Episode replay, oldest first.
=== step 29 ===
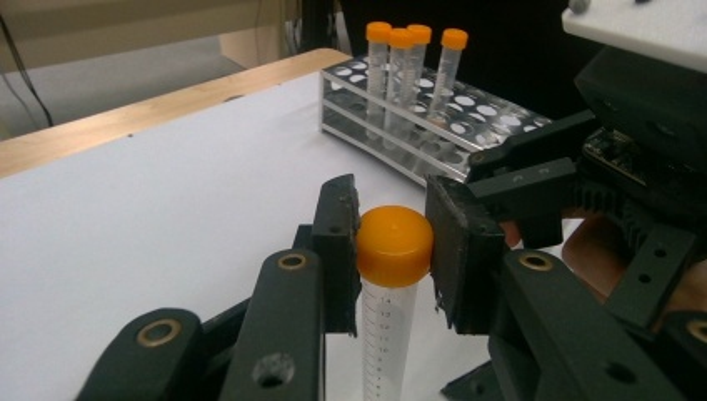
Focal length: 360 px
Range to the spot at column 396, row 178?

362 mm from the camera.

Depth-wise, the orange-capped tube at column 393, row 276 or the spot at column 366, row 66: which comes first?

The orange-capped tube at column 393, row 276, by the look of it.

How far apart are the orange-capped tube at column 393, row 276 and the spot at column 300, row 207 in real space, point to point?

It's about 238 mm.

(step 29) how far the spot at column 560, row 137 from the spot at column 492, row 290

Around 122 mm.

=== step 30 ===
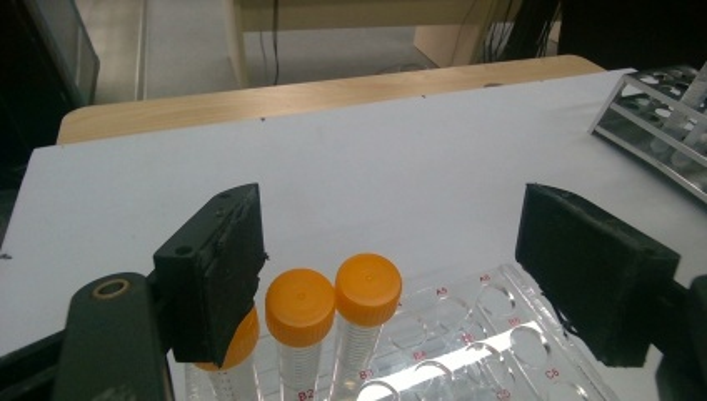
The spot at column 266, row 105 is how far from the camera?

439 mm from the camera.

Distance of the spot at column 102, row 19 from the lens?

Looks like 2220 mm.

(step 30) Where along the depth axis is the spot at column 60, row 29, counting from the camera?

I'd estimate 1239 mm.

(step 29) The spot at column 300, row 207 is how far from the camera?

The camera is 321 mm from the spot at column 300, row 207.

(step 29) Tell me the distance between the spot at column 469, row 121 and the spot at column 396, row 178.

approx 88 mm

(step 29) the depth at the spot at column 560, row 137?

Estimated at 167 mm.

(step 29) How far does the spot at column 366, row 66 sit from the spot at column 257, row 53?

1552 mm

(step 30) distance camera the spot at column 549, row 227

The spot at column 549, row 227 sits about 93 mm away.

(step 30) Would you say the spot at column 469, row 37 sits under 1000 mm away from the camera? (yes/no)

No

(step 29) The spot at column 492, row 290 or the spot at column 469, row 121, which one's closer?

the spot at column 492, row 290

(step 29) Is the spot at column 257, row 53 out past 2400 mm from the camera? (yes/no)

No

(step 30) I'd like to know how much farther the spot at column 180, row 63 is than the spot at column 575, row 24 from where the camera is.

It's 618 mm farther away.

